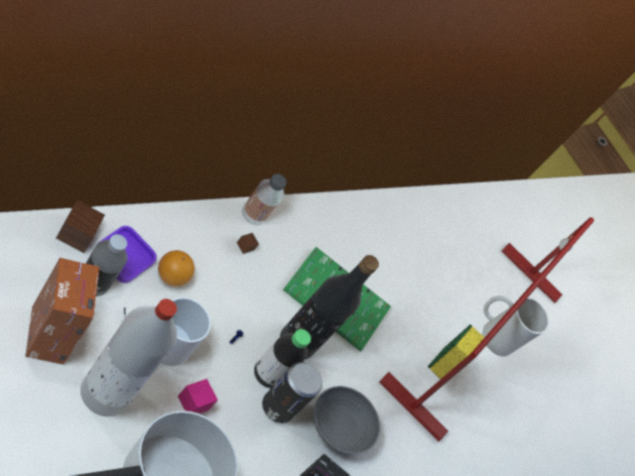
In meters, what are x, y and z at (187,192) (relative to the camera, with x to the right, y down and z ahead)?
(-0.298, -0.103, 3.001)

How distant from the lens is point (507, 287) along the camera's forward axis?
277.9cm

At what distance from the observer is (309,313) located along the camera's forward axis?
235.5 cm

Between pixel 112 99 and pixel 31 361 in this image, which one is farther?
pixel 112 99

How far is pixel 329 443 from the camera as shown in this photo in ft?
7.665

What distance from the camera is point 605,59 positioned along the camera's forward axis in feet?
10.181

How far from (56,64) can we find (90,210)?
281mm

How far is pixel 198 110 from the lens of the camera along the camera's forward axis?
270.3 cm

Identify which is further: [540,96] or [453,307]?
[540,96]

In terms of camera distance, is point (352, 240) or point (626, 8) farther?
point (626, 8)

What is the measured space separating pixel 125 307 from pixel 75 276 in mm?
221

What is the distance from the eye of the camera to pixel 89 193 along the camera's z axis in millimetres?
2857

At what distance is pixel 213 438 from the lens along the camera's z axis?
221.0 cm

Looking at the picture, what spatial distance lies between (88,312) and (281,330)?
0.472m

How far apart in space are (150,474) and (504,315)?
706 mm

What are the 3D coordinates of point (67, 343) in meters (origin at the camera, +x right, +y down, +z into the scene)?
(-0.411, 0.174, 2.168)

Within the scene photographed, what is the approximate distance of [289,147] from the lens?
297.0 centimetres
